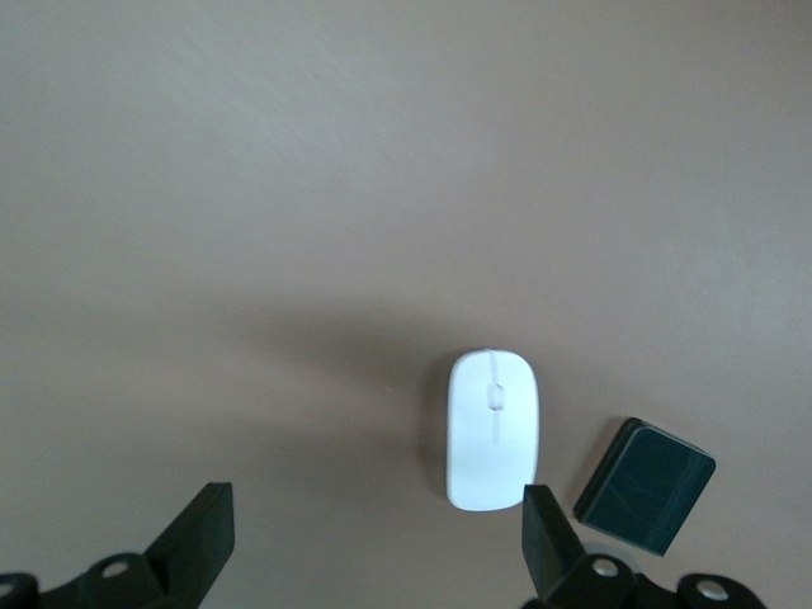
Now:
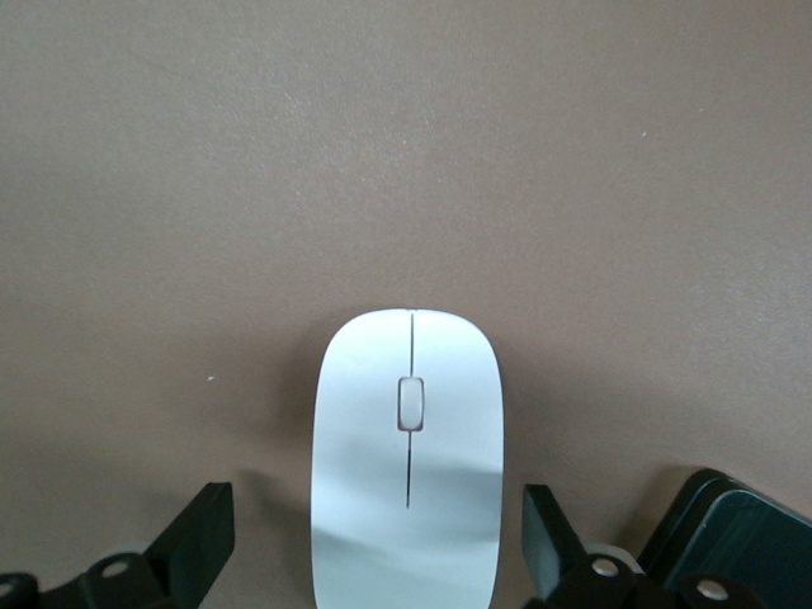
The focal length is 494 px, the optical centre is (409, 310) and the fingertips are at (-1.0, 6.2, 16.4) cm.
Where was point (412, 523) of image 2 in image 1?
[498, 451]
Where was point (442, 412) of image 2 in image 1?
[509, 400]
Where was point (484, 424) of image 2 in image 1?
[529, 406]
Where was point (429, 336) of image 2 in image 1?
[502, 364]
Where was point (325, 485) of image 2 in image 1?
[456, 435]
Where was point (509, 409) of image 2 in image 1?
[540, 399]
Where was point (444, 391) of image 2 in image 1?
[510, 391]
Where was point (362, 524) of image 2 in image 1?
[474, 453]
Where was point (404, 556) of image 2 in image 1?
[494, 467]
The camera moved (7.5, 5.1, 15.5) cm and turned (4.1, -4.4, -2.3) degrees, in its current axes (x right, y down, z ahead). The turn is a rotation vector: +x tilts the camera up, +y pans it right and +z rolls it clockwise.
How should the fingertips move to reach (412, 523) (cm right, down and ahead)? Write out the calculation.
Same point in image 1: (498, 451)
Lens distortion: small
Without the rotation = (498, 451) rotated by (-4.1, 4.4, 2.3) degrees = (534, 497)
Parallax in x = 534 - 412 = 122 px
Pixels from centre = 534 - 409 = 125 px
Depth = (focal length × move right - pixels from centre × move ahead) / parallax = (494 × 7.5 - 125 × 15.5) / 122 = (3705 - 1937.5) / 122 = 1767.5 / 122 = 14.5 cm
Right of the camera = (x - centre x) × depth / focal length = (412 - 409) × 14.5 / 494 = 0.1 cm
Down from the camera = (y - centre y) × depth / focal length = (523 - 310) × 14.5 / 494 = 6.3 cm
Offset = (right, down, depth) - fingertips = (0.1, 6.3, 14.5) - (-1.0, 6.2, 16.4) = (1.1, 0.1, -1.9) cm
Between the fingers? yes
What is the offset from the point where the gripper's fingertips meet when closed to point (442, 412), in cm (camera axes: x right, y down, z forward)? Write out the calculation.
Same point in image 1: (509, 400)
Lens distortion: small
Without the rotation = (509, 400) rotated by (-4.1, 4.4, 2.3) degrees = (547, 444)
Parallax in x = 547 - 442 = 105 px
Pixels from centre = 547 - 409 = 138 px
Depth = (focal length × move right - pixels from centre × move ahead) / parallax = (494 × 7.5 - 138 × 15.5) / 105 = (3705 - 2139) / 105 = 1566 / 105 = 14.9 cm
Right of the camera = (x - centre x) × depth / focal length = (442 - 409) × 14.9 / 494 = 1.0 cm
Down from the camera = (y - centre y) × depth / focal length = (412 - 310) × 14.9 / 494 = 3.1 cm
Offset = (right, down, depth) - fingertips = (1.0, 3.1, 14.9) - (-1.0, 6.2, 16.4) = (2.0, -3.1, -1.5) cm
Between the fingers? no
